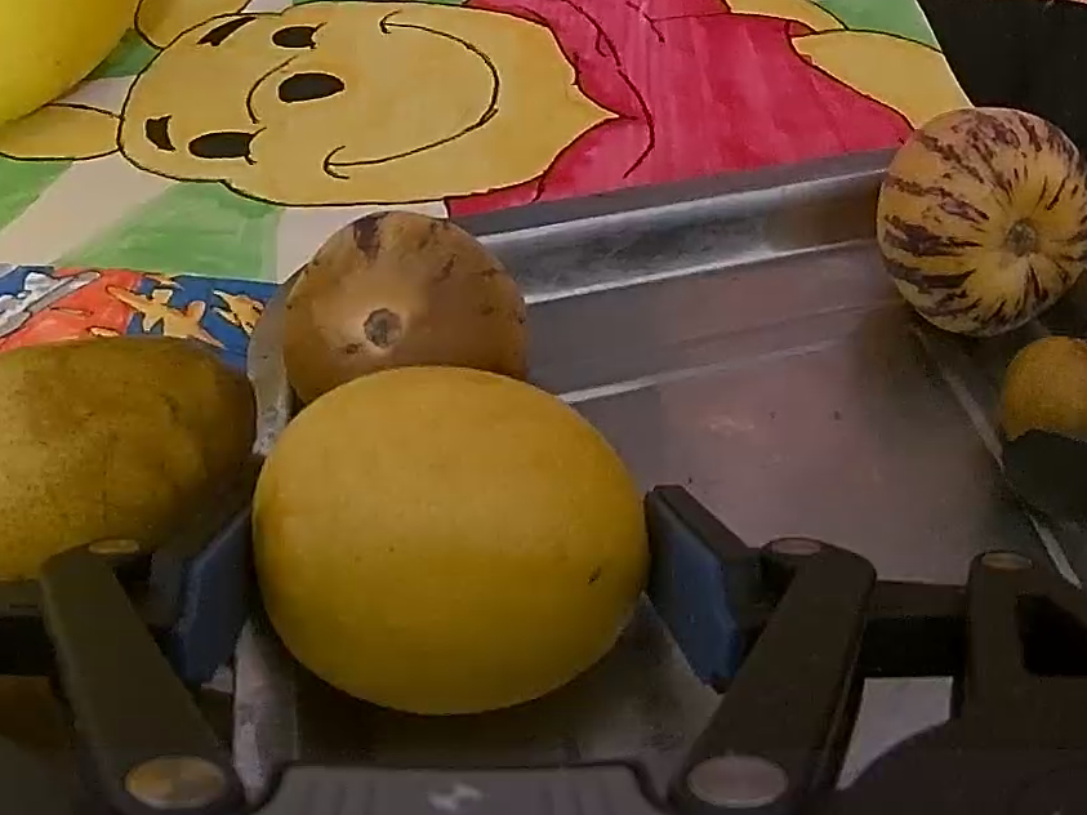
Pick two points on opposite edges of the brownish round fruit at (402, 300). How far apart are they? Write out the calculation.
Actual size ~ 4.6 cm
Endpoints: (284, 314), (515, 287)
Apparent size = sqrt((515 - 284)**2 + (314 - 287)**2) = 233 px
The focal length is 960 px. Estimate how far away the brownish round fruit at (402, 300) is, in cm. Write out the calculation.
Distance from the camera = focal length * actual size / apparent size = 960 * 4.6 / 233 = 19.0 cm
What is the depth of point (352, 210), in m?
0.272
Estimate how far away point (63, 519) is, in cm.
13.6
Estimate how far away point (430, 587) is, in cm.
11.6
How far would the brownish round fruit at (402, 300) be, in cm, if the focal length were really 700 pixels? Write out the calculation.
Distance from the camera = focal length * actual size / apparent size = 700 * 4.6 / 233 = 13.8 cm
